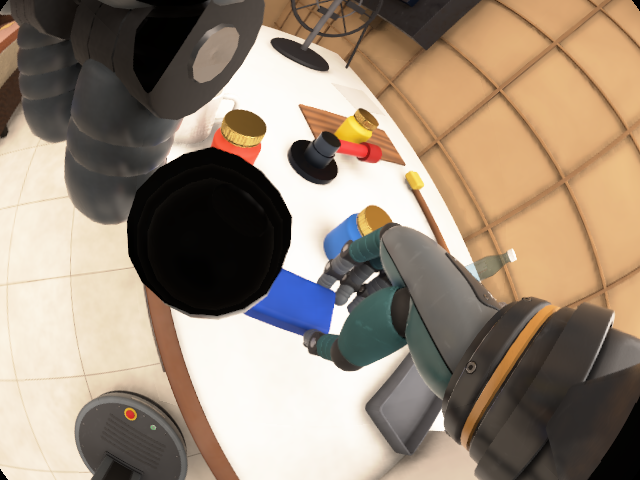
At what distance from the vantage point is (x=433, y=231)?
24.11 inches

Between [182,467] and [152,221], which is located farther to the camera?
[182,467]

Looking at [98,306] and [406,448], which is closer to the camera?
[406,448]

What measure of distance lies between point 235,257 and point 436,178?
1.007 metres

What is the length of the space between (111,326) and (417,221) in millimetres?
1240

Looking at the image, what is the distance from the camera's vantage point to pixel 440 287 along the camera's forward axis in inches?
3.15

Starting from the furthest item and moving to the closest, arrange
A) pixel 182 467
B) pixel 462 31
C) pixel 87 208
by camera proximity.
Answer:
pixel 462 31 > pixel 182 467 > pixel 87 208

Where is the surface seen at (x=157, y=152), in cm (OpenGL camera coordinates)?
(-1.7, 0.9, -1.9)

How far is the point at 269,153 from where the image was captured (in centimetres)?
41.0

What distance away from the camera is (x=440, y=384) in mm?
62

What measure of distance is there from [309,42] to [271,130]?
0.616 metres

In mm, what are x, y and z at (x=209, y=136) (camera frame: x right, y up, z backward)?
(-190, 178, -352)

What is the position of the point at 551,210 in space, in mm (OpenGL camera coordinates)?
(777, 99, -521)

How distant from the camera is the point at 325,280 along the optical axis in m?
0.196

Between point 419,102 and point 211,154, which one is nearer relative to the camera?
point 211,154

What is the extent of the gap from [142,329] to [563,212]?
167.5 centimetres

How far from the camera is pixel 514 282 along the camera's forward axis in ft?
2.137

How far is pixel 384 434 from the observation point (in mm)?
267

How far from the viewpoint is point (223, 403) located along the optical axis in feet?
0.667

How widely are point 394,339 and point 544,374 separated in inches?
2.58

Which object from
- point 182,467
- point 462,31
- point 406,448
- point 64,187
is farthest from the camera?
point 64,187

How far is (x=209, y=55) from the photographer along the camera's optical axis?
14 mm

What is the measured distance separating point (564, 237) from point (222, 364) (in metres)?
0.972
